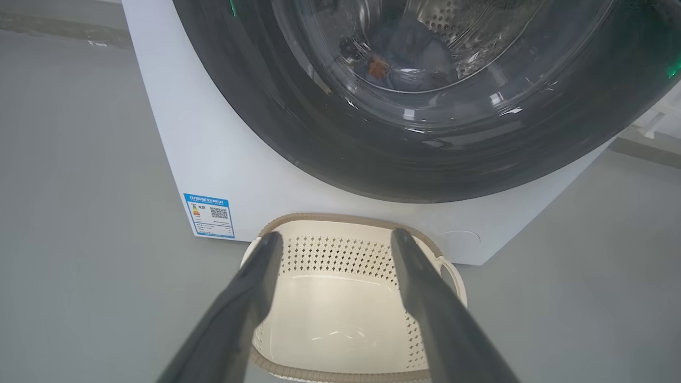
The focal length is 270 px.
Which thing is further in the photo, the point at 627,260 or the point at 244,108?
the point at 627,260

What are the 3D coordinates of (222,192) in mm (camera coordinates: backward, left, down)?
(-411, 176, 1)

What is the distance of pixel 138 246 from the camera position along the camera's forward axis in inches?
18.46

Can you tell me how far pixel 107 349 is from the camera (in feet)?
1.177

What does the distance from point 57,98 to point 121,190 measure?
0.379 metres

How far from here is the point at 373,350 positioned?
430 mm

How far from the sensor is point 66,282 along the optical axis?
1.321 ft

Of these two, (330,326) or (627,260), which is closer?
(330,326)

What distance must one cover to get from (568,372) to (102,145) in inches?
41.16

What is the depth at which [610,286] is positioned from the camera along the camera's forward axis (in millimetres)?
615

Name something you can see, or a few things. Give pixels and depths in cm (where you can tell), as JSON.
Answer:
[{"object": "white washing machine", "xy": [222, 161], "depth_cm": 36.9}, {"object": "blue energy sticker", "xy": [209, 215], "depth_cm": 44.9}, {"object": "basket", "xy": [345, 254], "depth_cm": 48.8}, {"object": "clothes", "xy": [412, 56]}]

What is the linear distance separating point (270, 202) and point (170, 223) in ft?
0.754

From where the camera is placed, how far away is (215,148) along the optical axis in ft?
1.161

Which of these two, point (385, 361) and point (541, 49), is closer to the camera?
point (541, 49)

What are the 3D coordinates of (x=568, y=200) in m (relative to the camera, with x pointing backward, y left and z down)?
(-0.834, -0.721, 0.030)

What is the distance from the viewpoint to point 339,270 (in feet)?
1.672

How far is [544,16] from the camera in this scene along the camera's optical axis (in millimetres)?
257

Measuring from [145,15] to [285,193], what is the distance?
259mm
